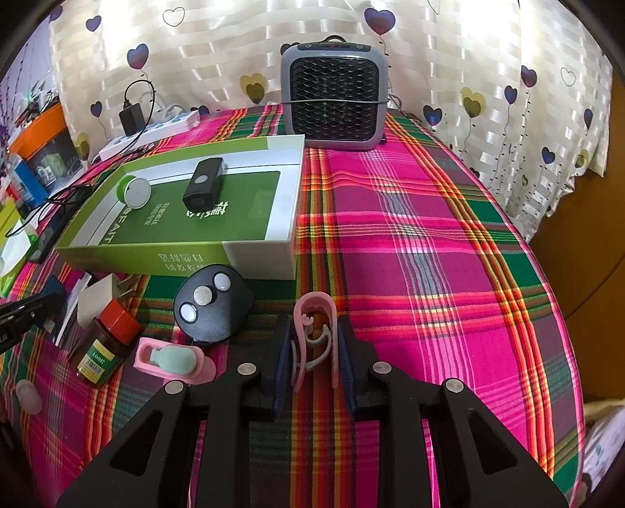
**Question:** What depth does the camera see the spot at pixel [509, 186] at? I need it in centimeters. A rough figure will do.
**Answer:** 51 centimeters.

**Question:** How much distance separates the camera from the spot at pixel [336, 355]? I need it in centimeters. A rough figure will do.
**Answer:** 11 centimeters.

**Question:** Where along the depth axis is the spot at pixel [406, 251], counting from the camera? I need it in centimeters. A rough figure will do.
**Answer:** 16 centimeters.

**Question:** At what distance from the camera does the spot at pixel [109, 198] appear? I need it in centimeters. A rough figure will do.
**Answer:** 21 centimeters.

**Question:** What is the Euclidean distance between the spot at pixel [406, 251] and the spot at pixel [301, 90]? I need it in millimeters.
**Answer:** 196 millimeters.

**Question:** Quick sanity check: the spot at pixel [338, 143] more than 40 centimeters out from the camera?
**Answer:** No.

